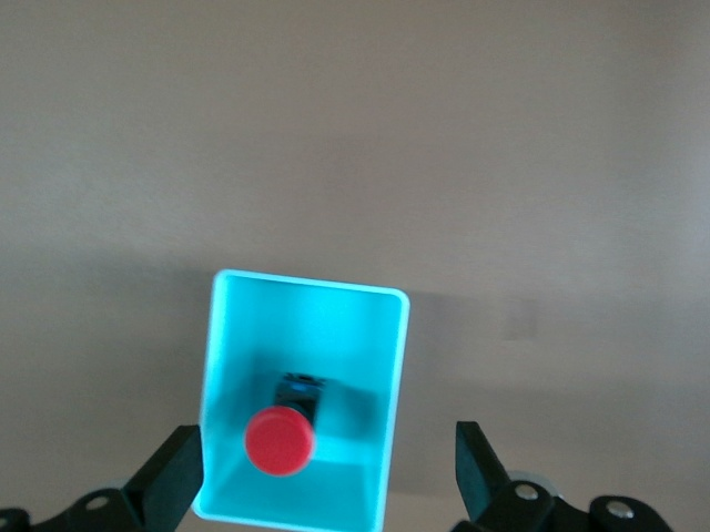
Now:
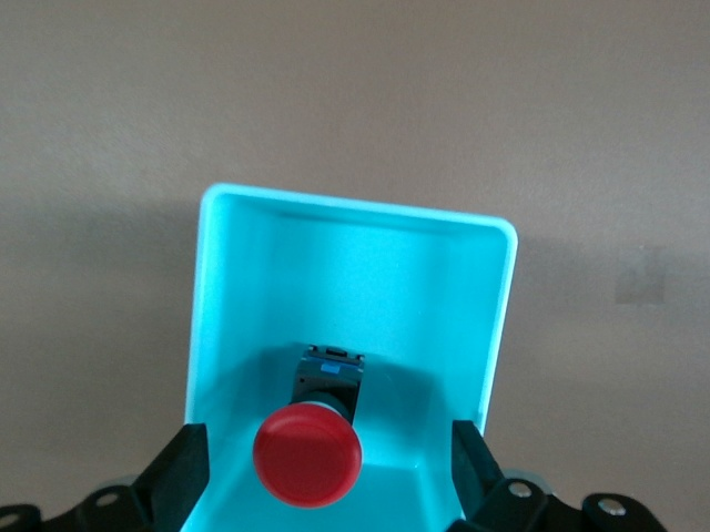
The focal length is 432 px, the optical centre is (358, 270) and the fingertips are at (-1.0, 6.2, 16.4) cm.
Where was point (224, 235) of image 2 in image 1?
[228, 300]
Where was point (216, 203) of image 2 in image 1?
[224, 280]
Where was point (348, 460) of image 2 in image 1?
[305, 443]
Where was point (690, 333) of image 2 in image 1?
[555, 360]
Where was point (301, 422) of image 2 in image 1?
[274, 418]
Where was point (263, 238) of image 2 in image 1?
[254, 299]
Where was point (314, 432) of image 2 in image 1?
[283, 425]
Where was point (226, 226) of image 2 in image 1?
[230, 295]
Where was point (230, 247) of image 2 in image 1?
[232, 308]
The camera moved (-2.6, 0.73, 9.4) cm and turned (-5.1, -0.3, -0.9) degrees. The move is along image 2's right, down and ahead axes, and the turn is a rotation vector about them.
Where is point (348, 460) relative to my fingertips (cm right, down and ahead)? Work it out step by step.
Match in image 1: (305, 443)
Lens distortion: small
Without the rotation = (305, 443) rotated by (5.1, 0.3, 0.9) degrees = (307, 399)
Shift in y = 399 − 460 = -61 px
Pixels from centre = 399 − 270 = 129 px
Depth = (focal length × move down − pixels from centre × move ahead) ÷ shift = (432 × 0.73 − 129 × 9.4) ÷ (-61) = (315.36 − 1212.6) ÷ (-61) = -897.24 ÷ (-61) = 14.7 cm
Right of the camera = (x − centre x) × depth ÷ focal length = (348 − 358) × 14.7 ÷ 432 = -0.3 cm
Down from the camera = (y − centre y) × depth ÷ focal length = (460 − 270) × 14.7 ÷ 432 = 6.5 cm
From the fingertips = (right, down, depth) − fingertips = (-0.3, 6.5, 14.7) − (-1.0, 6.2, 16.4) = (0.7, 0.3, -1.7) cm
Would the fingertips close on that exact spot? yes
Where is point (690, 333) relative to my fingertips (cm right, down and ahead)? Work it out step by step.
Match in image 1: (555, 360)
Lens distortion: small
Without the rotation = (555, 360) rotated by (5.1, 0.3, 0.9) degrees = (554, 324)
Shift in x = 554 − 690 = -136 px
Pixels from centre = 554 − 358 = 196 px
Depth = (focal length × move right − pixels from centre × move ahead) ÷ shift = (432 × (-2.6) − 196 × 9.4) ÷ (-136) = (-1123.2 − 1842.4) ÷ (-136) = -2965.6 ÷ (-136) = 21.8 cm
Right of the camera ≈ 17.0 cm
Down from the camera ≈ 3.2 cm
From the fingertips = (right, down, depth) − fingertips = (17.0, 3.2, 21.8) − (-1.0, 6.2, 16.4) = (18.0, -3.0, 5.4) cm
Would the fingertips close on that exact spot? no
